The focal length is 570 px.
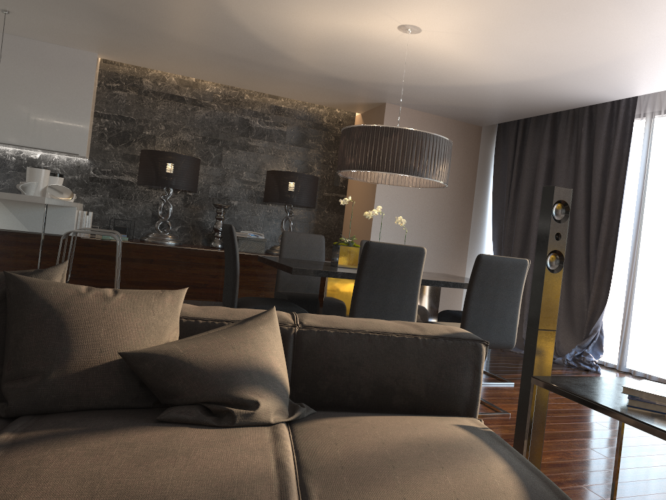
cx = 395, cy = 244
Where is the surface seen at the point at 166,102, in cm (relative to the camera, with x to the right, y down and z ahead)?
(-252, -156, 629)

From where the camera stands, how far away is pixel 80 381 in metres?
1.48

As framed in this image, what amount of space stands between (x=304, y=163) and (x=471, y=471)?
5.91 m

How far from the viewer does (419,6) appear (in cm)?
369

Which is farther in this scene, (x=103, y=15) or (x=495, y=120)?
(x=495, y=120)

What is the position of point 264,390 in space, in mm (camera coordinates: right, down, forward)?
(-362, 401, 1574)

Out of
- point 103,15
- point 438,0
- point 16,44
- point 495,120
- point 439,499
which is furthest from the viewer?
point 495,120

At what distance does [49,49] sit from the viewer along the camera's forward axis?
5521 millimetres

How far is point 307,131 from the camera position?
696 centimetres

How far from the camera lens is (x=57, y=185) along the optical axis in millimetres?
5496

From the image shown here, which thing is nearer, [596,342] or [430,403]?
[430,403]

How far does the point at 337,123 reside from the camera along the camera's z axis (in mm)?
7108

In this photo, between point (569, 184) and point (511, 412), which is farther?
point (569, 184)

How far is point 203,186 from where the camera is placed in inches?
256

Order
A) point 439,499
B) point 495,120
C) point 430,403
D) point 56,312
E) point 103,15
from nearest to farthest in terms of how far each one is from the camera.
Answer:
point 439,499 → point 56,312 → point 430,403 → point 103,15 → point 495,120

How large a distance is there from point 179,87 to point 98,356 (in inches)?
215

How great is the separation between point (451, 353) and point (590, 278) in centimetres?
404

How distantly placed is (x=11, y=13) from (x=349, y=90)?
300 centimetres

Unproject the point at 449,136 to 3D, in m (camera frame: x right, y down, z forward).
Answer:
(0.63, -1.27, 6.75)

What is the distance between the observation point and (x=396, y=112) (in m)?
6.39

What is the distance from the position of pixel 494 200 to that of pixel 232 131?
3229 millimetres

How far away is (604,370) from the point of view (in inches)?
214

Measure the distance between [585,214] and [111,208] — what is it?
498 centimetres
